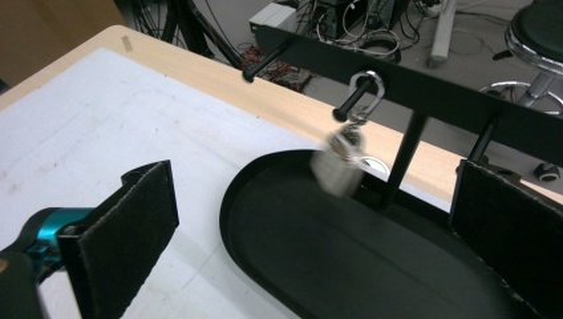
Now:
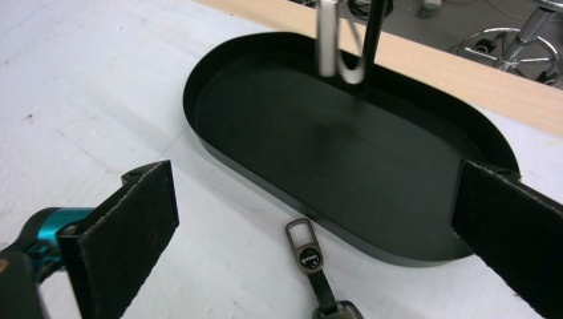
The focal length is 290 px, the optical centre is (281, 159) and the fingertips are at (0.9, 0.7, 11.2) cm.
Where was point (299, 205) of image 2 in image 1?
out of view
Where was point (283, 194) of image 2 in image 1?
out of view
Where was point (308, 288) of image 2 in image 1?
out of view
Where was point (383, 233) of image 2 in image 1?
out of view
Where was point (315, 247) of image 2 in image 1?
out of view
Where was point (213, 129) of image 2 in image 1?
[245, 245]
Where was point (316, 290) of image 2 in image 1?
out of view
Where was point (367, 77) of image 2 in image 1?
[391, 199]
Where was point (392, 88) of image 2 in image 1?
[414, 208]
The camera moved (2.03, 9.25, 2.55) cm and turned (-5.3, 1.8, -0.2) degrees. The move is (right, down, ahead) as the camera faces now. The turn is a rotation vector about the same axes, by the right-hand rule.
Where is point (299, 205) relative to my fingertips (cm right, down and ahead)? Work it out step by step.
In image 1: out of view, so can't triangulate
Depth by eye ~ 22.4 cm
Right of the camera = (x - centre x) * depth / focal length = (299 - 281) * 22.4 / 290 = 1.4 cm
Down from the camera = (y - centre y) * depth / focal length = (205 - 159) * 22.4 / 290 = 3.6 cm
From the fingertips = (right, down, depth) - fingertips = (1.4, 3.6, 22.4) - (0.9, 0.7, 11.2) = (0.5, 2.9, 11.2) cm
Between the fingers? no
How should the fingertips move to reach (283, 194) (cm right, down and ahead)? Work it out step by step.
In image 1: out of view, so can't triangulate
Depth by eye ~ 22.8 cm
Right of the camera = (x - centre x) * depth / focal length = (283 - 281) * 22.8 / 290 = 0.2 cm
Down from the camera = (y - centre y) * depth / focal length = (194 - 159) * 22.8 / 290 = 2.8 cm
From the fingertips = (right, down, depth) - fingertips = (0.2, 2.8, 22.8) - (0.9, 0.7, 11.2) = (-0.7, 2.1, 11.6) cm
Between the fingers? no
